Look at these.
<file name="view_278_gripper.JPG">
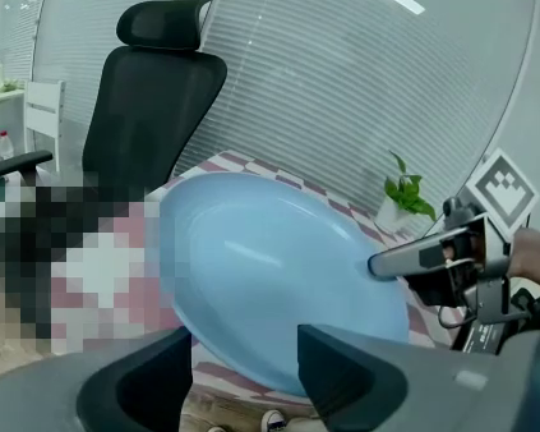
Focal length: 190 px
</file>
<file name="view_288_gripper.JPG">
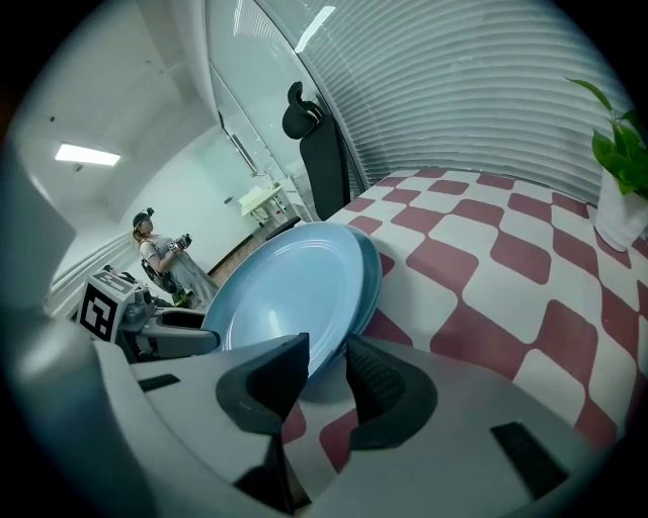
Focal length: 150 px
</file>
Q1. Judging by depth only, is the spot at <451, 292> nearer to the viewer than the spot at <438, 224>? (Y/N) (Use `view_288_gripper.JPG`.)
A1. Y

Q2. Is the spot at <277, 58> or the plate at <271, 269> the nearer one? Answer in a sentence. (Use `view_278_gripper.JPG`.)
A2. Comparing the spot at <277, 58> and the plate at <271, 269>, the smaller distance from the camera belongs to the plate at <271, 269>.

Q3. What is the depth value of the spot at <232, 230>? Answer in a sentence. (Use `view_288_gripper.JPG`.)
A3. Relative to the camera, the spot at <232, 230> sits at a depth of 124 in.

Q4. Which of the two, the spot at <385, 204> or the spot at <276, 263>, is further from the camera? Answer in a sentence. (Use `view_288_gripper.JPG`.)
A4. Of the spot at <385, 204> and the spot at <276, 263>, the one sitting further away is the spot at <385, 204>.

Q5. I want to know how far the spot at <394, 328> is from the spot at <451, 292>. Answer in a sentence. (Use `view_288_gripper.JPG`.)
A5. Going straight from the spot at <394, 328> to the spot at <451, 292> covers 3 in.

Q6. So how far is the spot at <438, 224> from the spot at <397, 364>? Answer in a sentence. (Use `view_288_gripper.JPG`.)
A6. Measured in 3D, the distance from the spot at <438, 224> to the spot at <397, 364> is 10 in.

